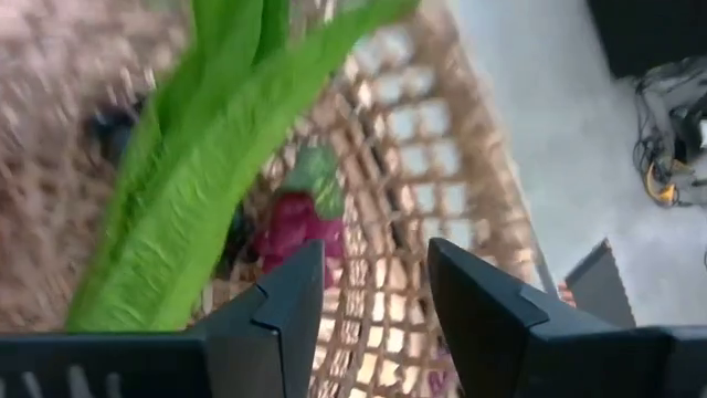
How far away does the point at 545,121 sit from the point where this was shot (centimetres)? ~184.8 centimetres
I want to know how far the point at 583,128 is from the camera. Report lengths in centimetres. ~198.9 centimetres
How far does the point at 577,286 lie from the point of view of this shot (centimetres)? ~189.7 centimetres
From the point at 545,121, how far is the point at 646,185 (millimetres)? ~987 millimetres
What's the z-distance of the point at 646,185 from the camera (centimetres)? ~223.9 centimetres
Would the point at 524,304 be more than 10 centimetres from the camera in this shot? No
